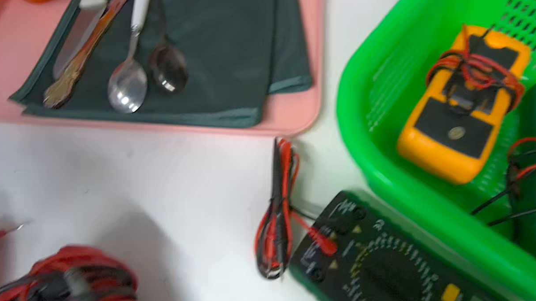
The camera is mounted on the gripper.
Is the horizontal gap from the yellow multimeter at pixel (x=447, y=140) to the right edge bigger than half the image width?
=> no
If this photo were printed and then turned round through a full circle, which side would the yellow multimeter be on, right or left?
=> right
